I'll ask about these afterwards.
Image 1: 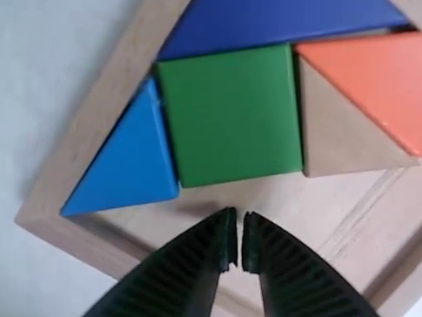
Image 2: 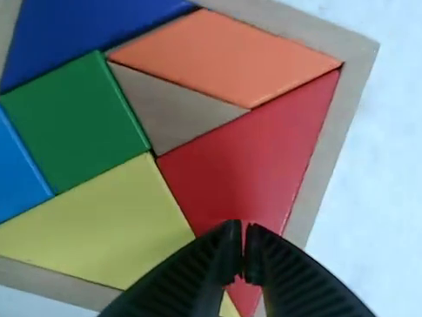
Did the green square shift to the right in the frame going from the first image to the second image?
No
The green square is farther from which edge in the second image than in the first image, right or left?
Right
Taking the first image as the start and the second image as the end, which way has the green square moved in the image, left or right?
Left
